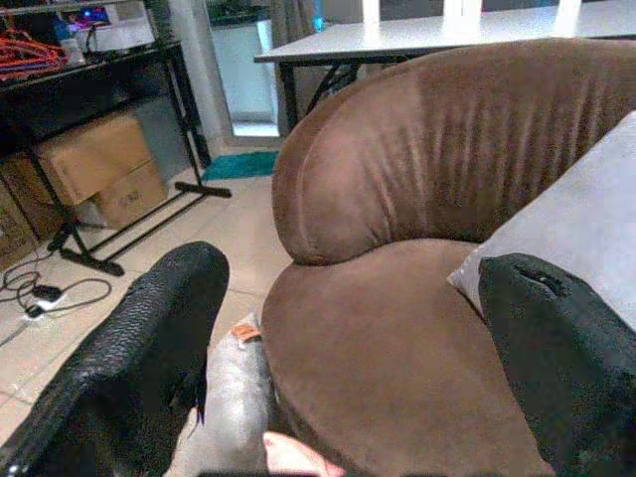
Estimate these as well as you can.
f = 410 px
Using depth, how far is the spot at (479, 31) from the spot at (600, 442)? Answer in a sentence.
The 3D distance between the spot at (479, 31) and the spot at (600, 442) comes to 1.140 meters.

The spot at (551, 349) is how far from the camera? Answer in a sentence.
Measured from the camera, the spot at (551, 349) is 0.074 meters away.

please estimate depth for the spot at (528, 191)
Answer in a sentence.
The image puts the spot at (528, 191) at a depth of 0.739 meters.

